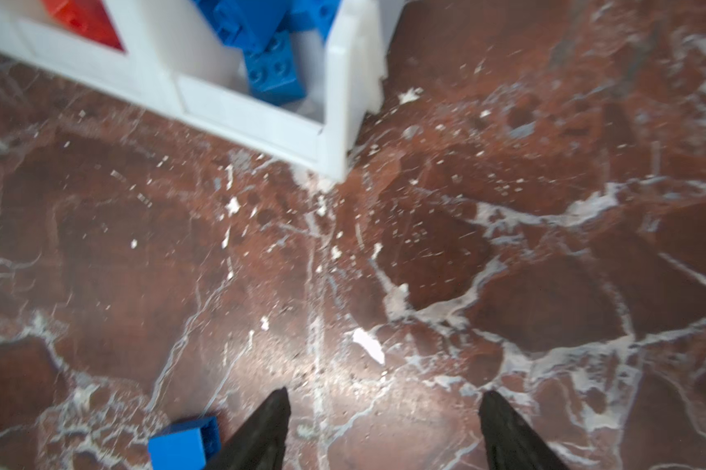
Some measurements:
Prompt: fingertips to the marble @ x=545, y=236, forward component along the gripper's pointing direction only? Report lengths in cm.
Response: Close to 9.6 cm.

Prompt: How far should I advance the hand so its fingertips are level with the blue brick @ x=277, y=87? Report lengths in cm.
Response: 13.8 cm from the fingertips.

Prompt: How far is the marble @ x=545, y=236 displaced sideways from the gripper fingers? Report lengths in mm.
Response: 102 mm to the right or so.

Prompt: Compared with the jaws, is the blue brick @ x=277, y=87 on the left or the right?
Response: From what I can see, left.

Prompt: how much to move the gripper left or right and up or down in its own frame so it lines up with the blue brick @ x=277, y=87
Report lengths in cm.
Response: Shift 6.9 cm to the left and 9.2 cm up.

